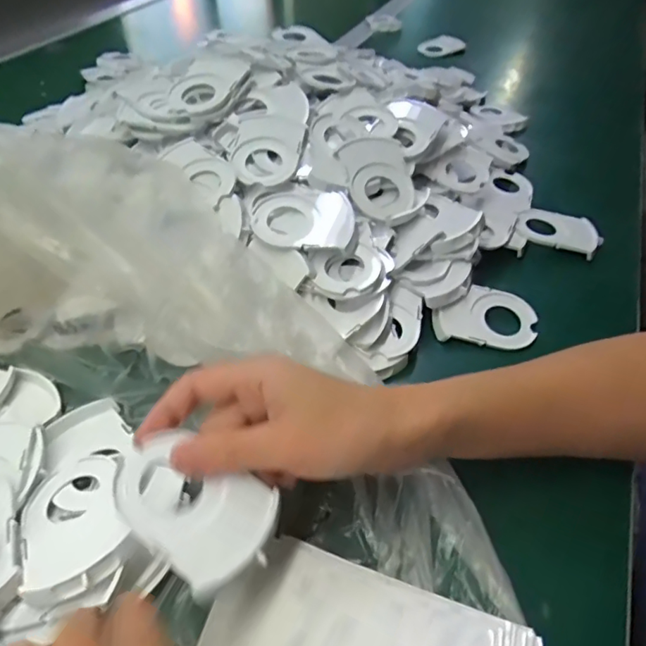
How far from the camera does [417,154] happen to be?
46.6cm

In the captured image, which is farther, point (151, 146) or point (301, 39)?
point (301, 39)

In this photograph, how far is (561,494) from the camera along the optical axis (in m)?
0.31

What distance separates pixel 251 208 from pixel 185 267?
102 millimetres

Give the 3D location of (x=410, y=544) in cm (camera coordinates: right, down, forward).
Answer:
(4.8, 12.2, 28.7)

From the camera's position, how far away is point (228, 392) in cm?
27.8

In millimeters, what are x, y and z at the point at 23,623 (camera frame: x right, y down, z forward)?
(-143, 144, 257)

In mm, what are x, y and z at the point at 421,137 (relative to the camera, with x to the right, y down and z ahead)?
(88, -165, 467)

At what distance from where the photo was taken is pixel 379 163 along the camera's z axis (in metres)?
0.43

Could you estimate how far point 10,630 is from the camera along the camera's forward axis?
257 mm

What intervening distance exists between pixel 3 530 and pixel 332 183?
0.31 m

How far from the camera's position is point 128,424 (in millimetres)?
341

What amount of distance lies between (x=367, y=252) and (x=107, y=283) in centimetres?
18.3

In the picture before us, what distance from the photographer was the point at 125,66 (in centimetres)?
74.1

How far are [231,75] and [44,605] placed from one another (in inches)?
16.11

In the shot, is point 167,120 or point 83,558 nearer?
point 83,558

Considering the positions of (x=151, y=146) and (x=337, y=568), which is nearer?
(x=337, y=568)

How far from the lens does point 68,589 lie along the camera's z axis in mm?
253

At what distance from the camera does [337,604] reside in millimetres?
263

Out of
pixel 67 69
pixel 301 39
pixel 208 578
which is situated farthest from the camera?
pixel 67 69

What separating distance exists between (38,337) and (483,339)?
330 mm

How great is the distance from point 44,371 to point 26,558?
0.436 ft

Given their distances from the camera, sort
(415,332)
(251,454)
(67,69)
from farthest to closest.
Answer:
(67,69) > (415,332) > (251,454)
